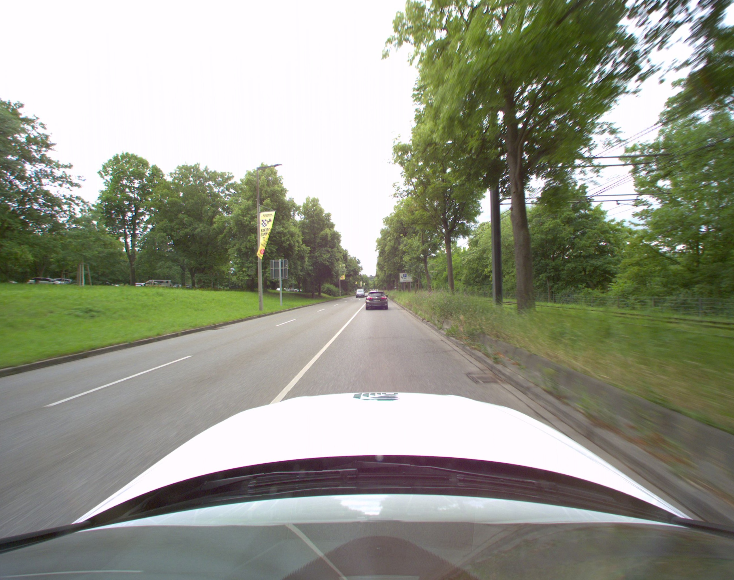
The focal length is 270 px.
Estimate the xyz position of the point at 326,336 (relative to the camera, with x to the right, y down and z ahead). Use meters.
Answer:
(-1.52, 1.58, 9.07)

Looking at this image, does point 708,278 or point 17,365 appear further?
point 708,278

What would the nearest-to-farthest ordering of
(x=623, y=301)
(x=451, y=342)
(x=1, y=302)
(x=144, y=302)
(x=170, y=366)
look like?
(x=170, y=366)
(x=451, y=342)
(x=1, y=302)
(x=144, y=302)
(x=623, y=301)

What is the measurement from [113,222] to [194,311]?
131 feet

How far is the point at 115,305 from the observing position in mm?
13518

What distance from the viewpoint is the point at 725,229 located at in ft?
48.1

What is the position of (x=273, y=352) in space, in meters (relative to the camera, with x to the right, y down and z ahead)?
(-2.47, 1.59, 6.85)

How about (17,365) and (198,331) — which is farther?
(198,331)

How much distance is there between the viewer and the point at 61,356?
6986mm

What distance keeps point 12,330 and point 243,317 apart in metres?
8.53

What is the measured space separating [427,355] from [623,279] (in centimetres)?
2305

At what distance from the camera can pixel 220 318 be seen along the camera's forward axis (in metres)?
14.6

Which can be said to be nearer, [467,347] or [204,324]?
[467,347]

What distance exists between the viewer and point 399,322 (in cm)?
1264

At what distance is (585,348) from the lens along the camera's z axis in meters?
3.73

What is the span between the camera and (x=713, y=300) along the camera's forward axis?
15.7 m

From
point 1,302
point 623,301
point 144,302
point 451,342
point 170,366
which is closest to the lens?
point 170,366

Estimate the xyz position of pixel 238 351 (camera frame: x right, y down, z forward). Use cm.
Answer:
(-348, 163, 716)

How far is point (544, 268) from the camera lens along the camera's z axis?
30028 millimetres

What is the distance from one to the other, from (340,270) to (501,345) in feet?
147

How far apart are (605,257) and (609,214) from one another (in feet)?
21.2

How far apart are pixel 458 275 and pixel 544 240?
40693mm

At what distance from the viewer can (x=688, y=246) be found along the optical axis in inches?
781
